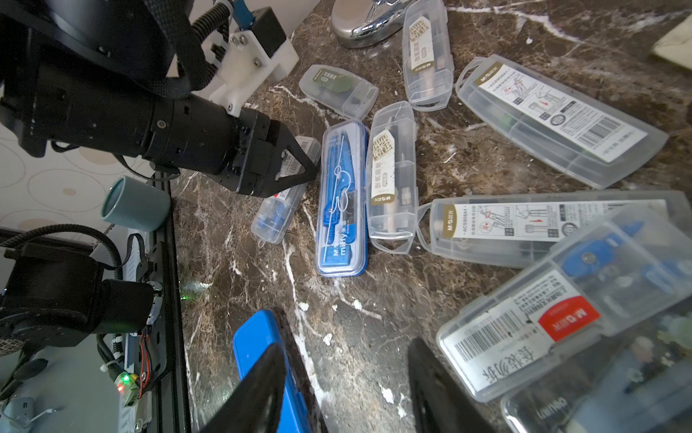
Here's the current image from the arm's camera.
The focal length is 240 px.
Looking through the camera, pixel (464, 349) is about 0.145 metres away.
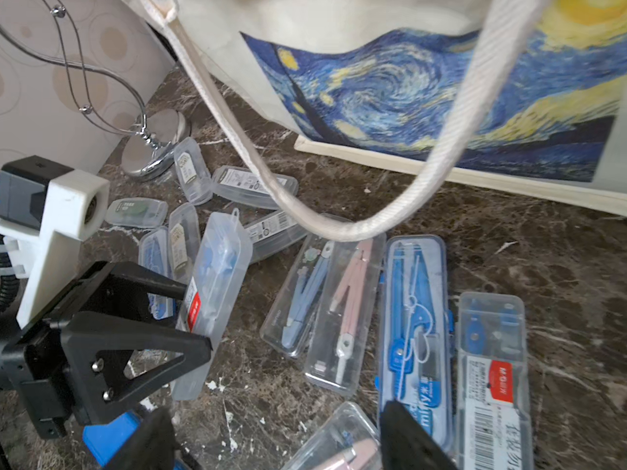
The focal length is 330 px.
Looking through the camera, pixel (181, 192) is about 0.493 metres away.
